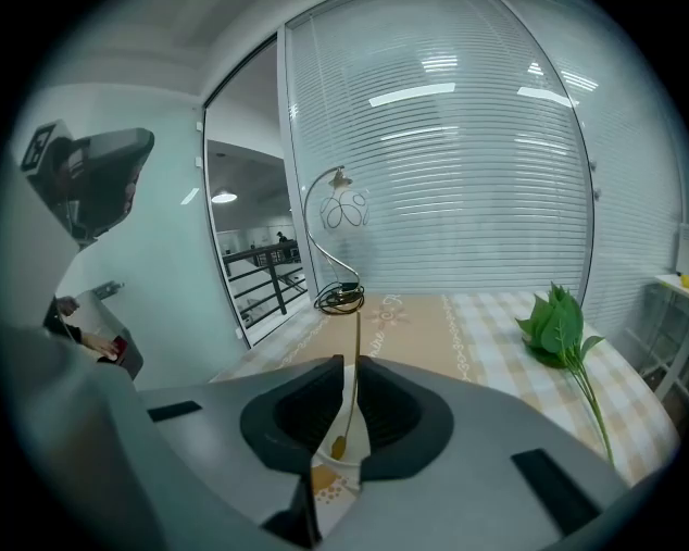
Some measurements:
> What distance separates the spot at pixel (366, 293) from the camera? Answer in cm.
56.1
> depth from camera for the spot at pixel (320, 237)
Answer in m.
0.621
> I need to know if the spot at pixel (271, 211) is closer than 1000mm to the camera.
No.
